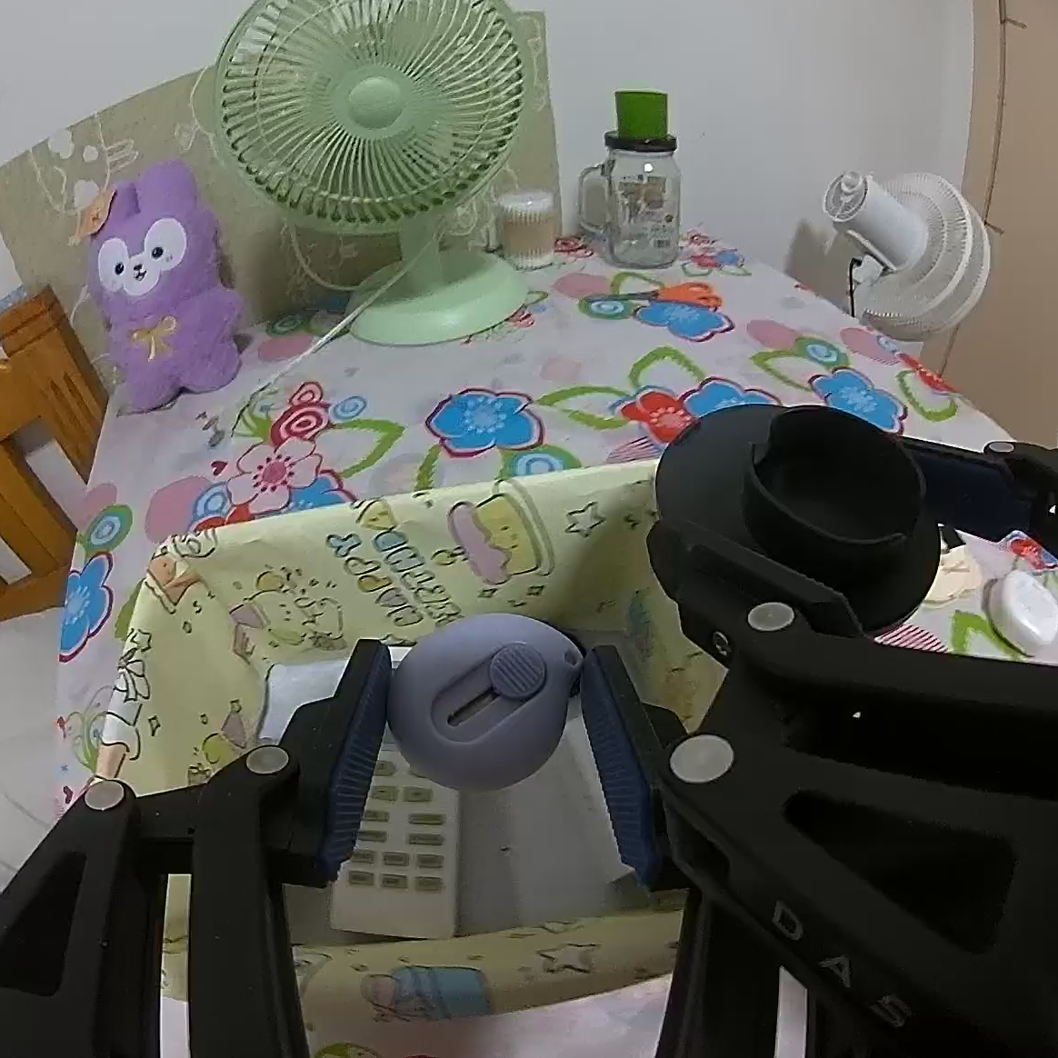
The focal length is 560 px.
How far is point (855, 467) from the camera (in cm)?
10.6
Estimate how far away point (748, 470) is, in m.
0.105
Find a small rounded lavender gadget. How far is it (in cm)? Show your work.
Location: (483, 691)
Edges: (394, 676), (564, 723)
Apparent size = √((564 - 394)² + (723 - 676)²) = 176 px
Real size ≈ 3.8 cm
Depth = focal length · real size / apparent size = 560 · 3.8 / 176 = 12.1 cm
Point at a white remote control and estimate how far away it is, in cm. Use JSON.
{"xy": [396, 883], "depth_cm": 16.0}
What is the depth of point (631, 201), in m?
0.470
